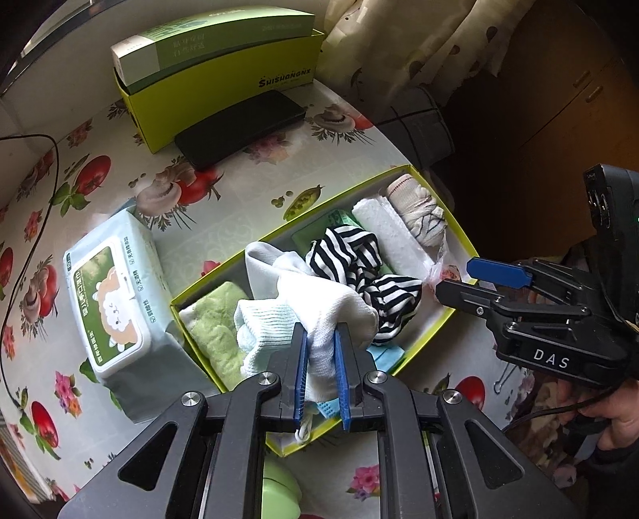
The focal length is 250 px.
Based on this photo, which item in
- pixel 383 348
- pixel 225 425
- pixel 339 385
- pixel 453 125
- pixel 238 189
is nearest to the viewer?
pixel 225 425

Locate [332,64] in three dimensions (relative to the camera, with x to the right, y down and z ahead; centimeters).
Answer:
(2.5, -33.4, 30.0)

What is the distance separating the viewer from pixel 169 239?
0.692 ft

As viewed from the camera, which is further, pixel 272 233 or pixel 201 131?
pixel 201 131

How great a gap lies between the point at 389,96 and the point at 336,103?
0.441 ft

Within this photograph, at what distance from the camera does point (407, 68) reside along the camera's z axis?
301 millimetres

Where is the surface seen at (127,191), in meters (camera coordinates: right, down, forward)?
(-0.223, -0.090, 0.213)

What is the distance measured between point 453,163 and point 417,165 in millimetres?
315

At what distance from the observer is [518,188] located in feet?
2.01

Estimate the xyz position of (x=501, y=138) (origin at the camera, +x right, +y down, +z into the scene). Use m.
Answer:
(0.609, -0.429, 0.556)

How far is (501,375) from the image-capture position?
24.1 centimetres

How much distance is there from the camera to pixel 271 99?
0.28m

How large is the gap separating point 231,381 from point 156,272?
0.10 m

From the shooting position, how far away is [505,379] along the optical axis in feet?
0.79

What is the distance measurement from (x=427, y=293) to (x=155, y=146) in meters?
0.36

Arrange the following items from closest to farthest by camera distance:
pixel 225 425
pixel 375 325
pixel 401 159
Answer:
pixel 225 425, pixel 375 325, pixel 401 159

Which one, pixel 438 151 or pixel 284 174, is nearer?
pixel 284 174

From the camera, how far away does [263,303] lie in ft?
0.41

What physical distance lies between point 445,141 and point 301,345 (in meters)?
0.74

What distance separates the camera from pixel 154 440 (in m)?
0.05

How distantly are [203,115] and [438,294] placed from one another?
12.75 inches

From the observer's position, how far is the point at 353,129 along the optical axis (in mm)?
298

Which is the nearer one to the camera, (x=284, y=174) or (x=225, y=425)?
(x=225, y=425)
